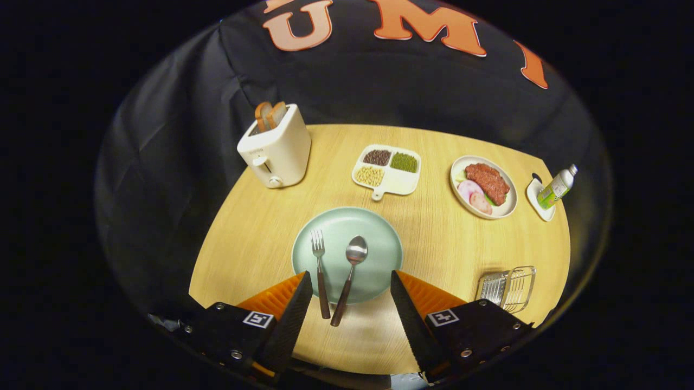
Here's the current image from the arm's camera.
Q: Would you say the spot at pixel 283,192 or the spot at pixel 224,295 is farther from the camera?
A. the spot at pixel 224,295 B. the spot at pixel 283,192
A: B. the spot at pixel 283,192
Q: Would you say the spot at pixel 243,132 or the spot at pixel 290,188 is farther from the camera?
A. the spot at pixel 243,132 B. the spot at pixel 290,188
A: A. the spot at pixel 243,132
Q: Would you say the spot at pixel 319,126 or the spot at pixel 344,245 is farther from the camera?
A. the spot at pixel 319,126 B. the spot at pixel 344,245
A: A. the spot at pixel 319,126
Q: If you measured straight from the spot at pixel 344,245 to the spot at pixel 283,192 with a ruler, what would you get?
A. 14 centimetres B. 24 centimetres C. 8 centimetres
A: B. 24 centimetres
